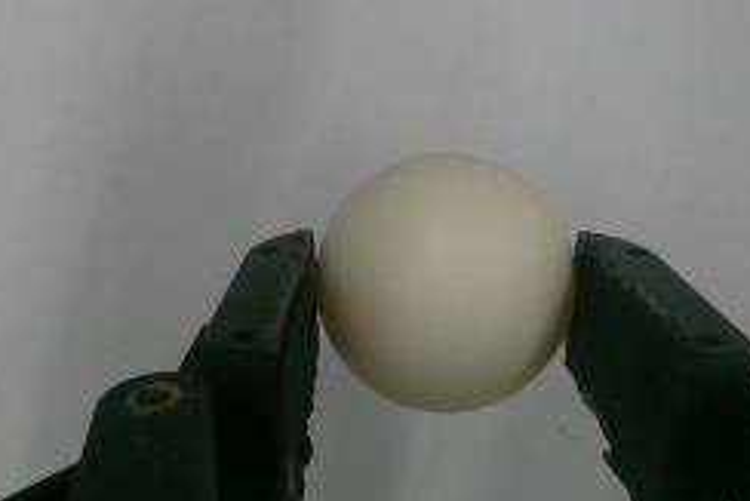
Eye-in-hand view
What is the distance between the camera and the white ball? A rough figure will do. Reply in plain English. Depth: 3 inches.
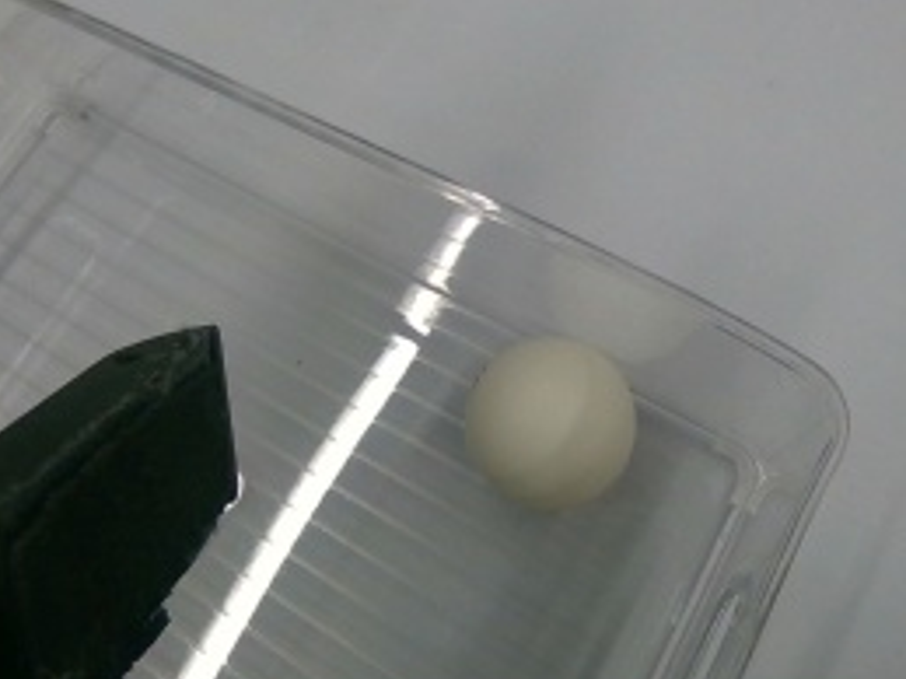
What is the distance between the camera and the tray? A rough figure will do. Reply in plain English. Depth: 10 inches.
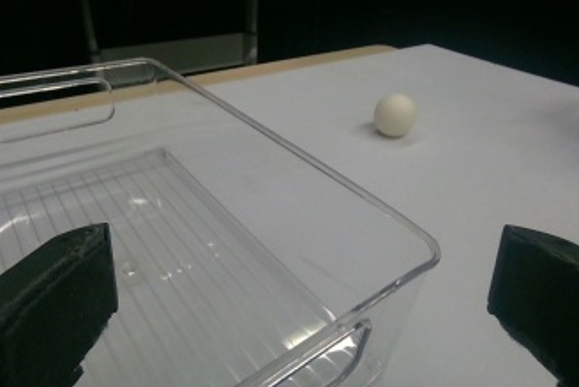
What is the distance between the camera and the white ball? A rough figure will do. Reply in plain English. Depth: 14 inches.
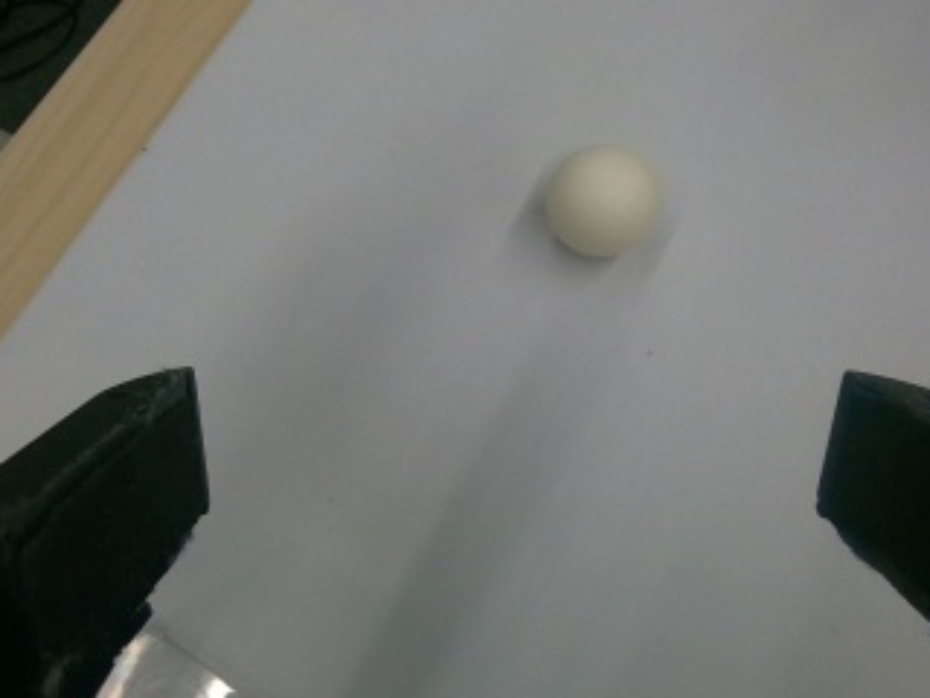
What is the distance between the camera and the white ball? A rough figure will do. Reply in plain English. Depth: 9 inches.
